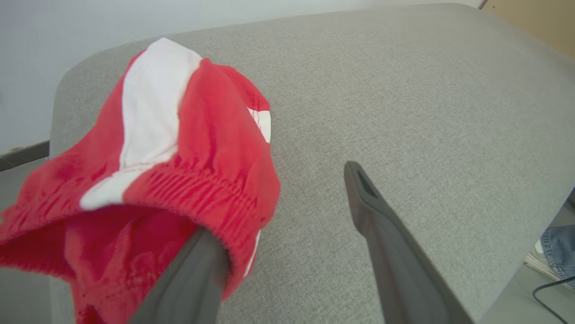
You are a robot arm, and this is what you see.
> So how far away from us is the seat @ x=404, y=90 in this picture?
26.9 cm or so.
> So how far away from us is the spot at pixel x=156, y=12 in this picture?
44.4 cm or so.
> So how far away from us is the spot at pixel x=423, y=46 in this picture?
33.0 cm or so.
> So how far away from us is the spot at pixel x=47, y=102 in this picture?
48.3 cm or so.
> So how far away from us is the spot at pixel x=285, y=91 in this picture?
24.8 cm or so.
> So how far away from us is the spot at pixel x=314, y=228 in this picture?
17.7 cm or so.
